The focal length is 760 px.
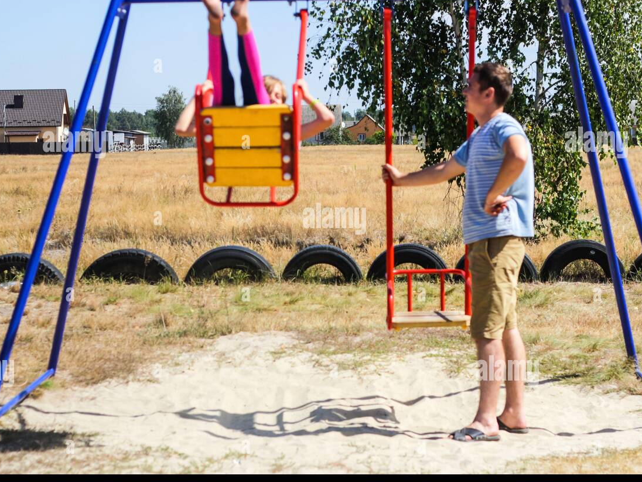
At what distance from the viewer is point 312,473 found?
3.81 meters

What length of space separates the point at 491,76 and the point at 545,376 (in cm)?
246

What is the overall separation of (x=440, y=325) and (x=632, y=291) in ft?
14.5

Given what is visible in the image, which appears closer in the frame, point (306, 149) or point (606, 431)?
point (606, 431)

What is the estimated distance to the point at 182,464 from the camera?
3.97 m

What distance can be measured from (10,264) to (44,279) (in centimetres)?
47

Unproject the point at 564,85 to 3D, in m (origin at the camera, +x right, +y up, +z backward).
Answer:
(3.29, 2.09, -10.26)

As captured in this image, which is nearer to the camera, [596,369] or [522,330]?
[596,369]

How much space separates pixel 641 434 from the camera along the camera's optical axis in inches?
175

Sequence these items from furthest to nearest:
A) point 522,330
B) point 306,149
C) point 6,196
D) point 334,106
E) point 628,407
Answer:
point 306,149, point 6,196, point 334,106, point 522,330, point 628,407

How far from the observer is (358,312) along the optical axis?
7432 millimetres

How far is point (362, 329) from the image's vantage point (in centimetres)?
678

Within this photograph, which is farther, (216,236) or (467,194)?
(216,236)

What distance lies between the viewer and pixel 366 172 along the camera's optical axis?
25.8 metres

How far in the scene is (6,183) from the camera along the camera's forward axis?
22160 millimetres

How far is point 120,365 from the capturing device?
19.1 feet

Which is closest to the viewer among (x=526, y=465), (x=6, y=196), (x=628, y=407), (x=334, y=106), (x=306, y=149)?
(x=526, y=465)

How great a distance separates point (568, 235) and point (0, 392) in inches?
330

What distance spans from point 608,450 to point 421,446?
104 cm

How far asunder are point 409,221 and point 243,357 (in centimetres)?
704

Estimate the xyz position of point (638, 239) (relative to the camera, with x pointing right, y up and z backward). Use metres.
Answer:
(4.37, 0.02, -10.45)

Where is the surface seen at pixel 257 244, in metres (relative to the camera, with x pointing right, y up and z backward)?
(-0.93, -0.05, -11.17)

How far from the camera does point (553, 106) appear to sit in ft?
34.2
